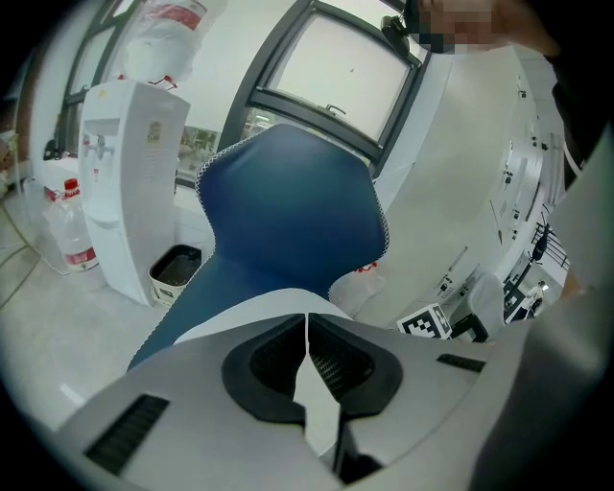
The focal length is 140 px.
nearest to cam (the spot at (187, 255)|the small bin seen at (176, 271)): the small bin seen at (176, 271)
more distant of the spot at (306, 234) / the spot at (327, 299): the spot at (327, 299)
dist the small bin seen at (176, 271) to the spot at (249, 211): 61.0 cm
